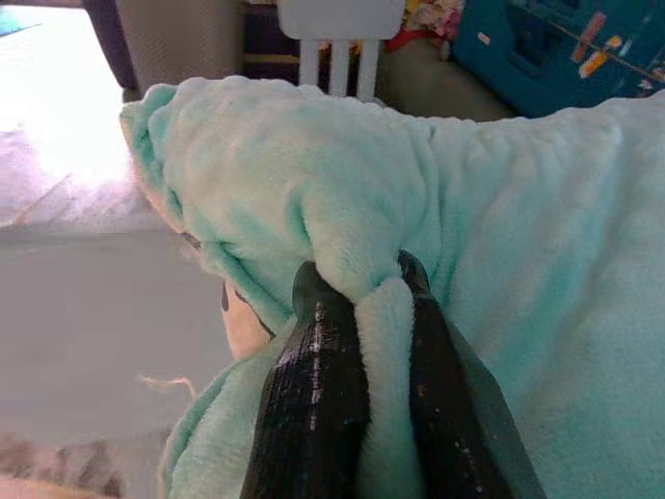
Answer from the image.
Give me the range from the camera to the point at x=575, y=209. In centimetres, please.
12.7

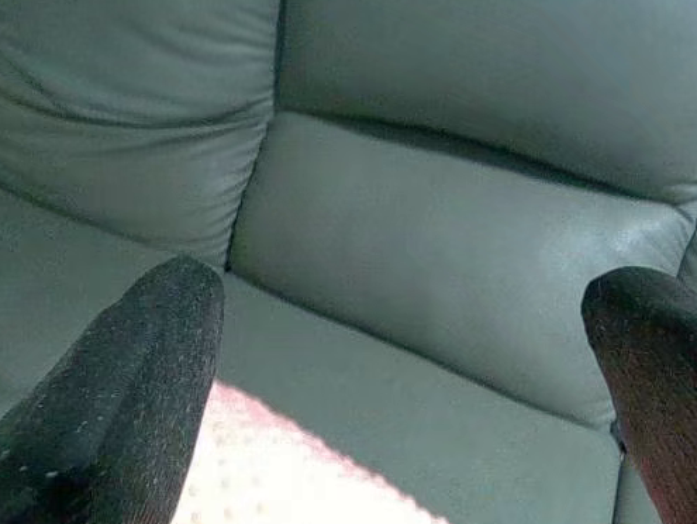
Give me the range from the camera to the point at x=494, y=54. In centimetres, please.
59.2

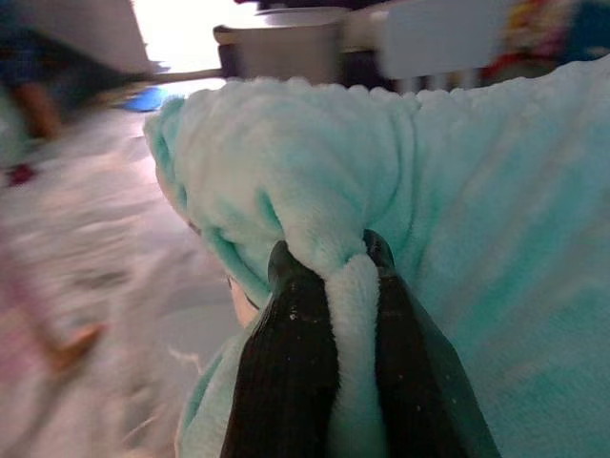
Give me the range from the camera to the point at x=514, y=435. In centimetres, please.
7.6

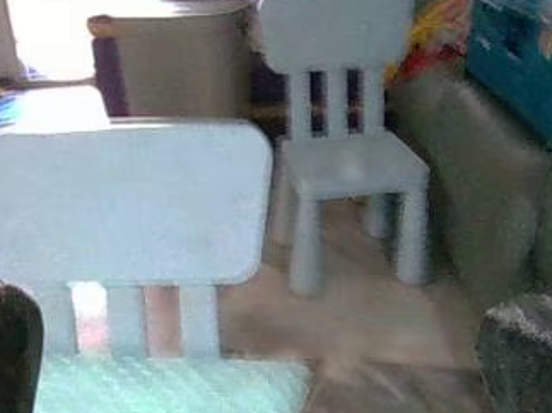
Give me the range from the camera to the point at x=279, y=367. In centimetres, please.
82.8

